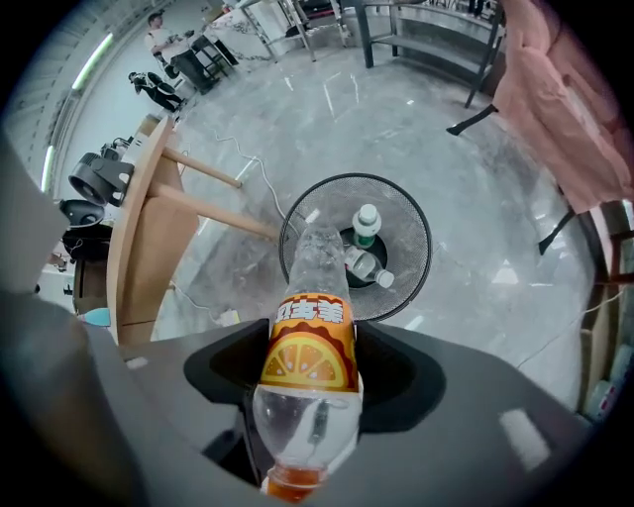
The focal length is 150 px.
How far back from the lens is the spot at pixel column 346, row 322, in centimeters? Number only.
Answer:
8.5
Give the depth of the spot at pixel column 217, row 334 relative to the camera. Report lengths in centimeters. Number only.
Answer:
6.1
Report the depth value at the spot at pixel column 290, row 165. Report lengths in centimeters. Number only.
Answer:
59.9
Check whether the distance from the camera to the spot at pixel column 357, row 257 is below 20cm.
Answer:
nope
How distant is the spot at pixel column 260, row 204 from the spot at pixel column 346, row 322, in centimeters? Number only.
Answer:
64.1
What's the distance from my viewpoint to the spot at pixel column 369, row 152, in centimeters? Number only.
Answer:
49.7
